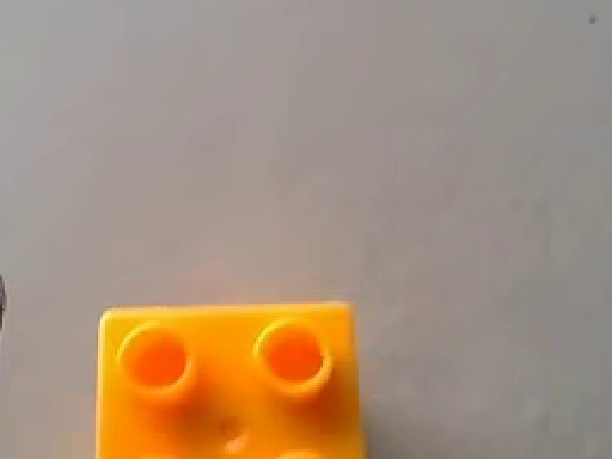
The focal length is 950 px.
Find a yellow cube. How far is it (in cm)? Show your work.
Position in the image: (230, 445)
Edge pixels: (95, 446), (361, 439)
Size in the image = sqrt((361 - 95)**2 + (446 - 439)**2) = 266 px
True size ~ 3.2 cm
Distance from the camera = focal length * true size / size in the image = 950 * 3.2 / 266 = 11.4 cm
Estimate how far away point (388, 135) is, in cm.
17.0
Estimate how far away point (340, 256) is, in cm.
16.0
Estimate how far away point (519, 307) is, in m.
0.15
